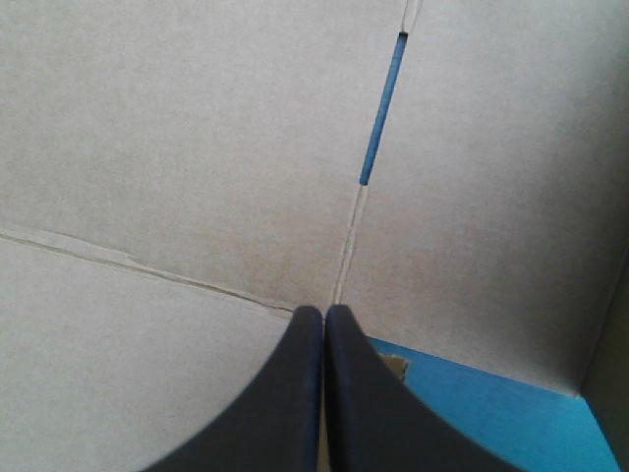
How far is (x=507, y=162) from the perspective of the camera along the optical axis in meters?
0.194

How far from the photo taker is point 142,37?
7.83 inches

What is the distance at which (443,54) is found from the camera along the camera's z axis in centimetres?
19.1

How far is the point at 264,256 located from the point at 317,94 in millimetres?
70

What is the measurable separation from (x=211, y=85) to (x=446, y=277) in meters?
0.125

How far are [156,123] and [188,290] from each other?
71 mm

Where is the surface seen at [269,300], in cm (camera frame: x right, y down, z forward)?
(-1.8, 3.7, 20.6)

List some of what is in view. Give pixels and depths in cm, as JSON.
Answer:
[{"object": "box", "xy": [198, 147], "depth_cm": 20.2}]

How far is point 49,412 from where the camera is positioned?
0.704ft

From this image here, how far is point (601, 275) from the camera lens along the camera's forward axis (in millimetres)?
197

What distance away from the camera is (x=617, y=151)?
19.1 cm

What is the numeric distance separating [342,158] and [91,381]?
14.5cm

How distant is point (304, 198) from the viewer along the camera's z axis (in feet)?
0.659

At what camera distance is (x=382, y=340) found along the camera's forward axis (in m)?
0.205

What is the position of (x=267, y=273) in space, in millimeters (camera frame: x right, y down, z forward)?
(-19, 26, 205)
